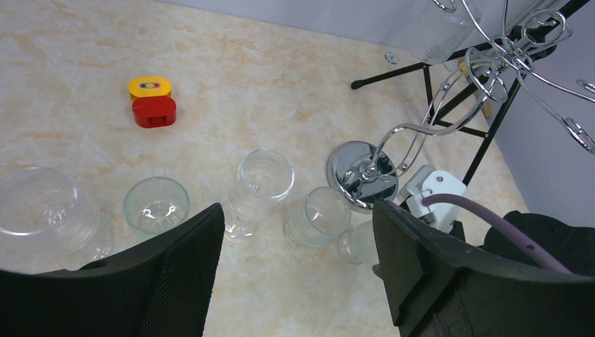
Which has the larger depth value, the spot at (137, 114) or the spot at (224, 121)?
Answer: The spot at (224, 121), it's more distant.
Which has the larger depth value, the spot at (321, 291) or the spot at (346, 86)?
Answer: The spot at (346, 86), it's more distant.
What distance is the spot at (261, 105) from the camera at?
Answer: That's 58.2 centimeters.
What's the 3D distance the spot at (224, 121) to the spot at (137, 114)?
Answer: 13.8 centimeters or so.
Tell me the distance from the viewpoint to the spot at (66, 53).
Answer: About 49.3 centimeters from the camera.
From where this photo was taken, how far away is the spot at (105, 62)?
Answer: Estimated at 50.9 centimeters.
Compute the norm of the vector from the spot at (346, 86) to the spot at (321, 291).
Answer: It's about 44.2 centimeters.
